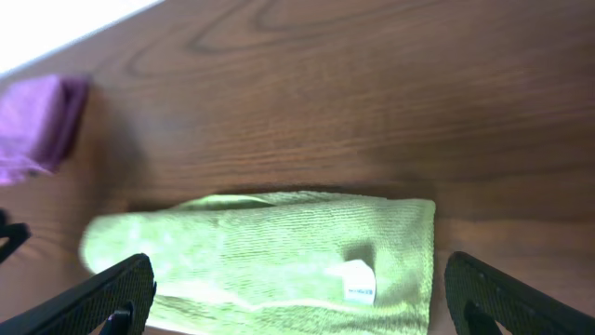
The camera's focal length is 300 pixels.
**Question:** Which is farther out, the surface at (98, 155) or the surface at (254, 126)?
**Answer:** the surface at (98, 155)

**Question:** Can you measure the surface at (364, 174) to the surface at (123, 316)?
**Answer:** 17.7 centimeters

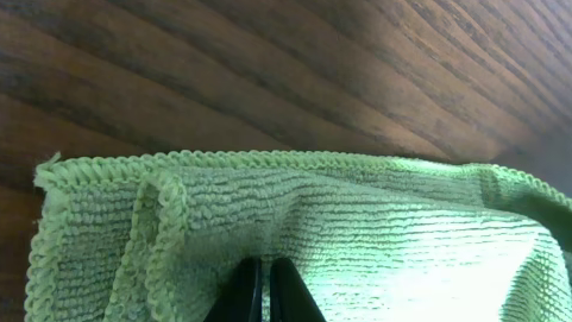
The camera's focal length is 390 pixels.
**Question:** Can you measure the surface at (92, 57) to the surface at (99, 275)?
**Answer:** 4.2 centimeters

